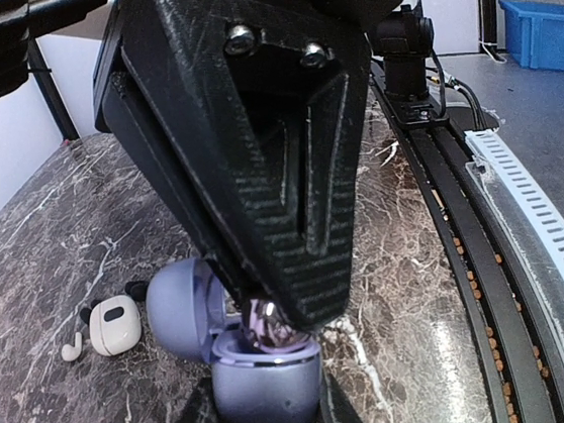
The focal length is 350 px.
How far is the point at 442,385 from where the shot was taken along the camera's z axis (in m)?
0.18

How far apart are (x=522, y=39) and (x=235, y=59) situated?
26.84 inches

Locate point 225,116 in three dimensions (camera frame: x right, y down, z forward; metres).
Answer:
(-0.010, -0.018, 0.063)

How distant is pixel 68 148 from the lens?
67.1 cm

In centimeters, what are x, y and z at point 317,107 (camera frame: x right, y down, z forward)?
(1.0, -2.7, 8.8)

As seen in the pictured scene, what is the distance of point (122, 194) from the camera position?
44.2cm

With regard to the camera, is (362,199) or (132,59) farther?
(362,199)

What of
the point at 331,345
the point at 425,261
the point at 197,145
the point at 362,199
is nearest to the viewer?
the point at 197,145

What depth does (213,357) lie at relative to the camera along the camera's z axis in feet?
0.24

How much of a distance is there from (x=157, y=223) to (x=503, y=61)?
687 millimetres

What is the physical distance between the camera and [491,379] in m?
0.17

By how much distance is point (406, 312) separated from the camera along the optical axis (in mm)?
227

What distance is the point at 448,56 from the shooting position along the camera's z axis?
61.9 cm

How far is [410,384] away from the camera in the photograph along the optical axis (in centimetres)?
18.6

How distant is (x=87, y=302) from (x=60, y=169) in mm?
426

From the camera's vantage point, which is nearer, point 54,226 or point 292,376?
point 292,376

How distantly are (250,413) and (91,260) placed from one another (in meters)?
0.34

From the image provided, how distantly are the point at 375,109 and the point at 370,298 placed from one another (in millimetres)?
323

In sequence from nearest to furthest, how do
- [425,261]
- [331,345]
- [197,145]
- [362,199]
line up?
[197,145]
[331,345]
[425,261]
[362,199]

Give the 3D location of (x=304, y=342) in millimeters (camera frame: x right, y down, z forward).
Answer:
(5, 30, 76)

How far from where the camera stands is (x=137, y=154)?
0.08m

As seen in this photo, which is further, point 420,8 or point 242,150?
point 420,8

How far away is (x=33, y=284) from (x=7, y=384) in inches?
5.40
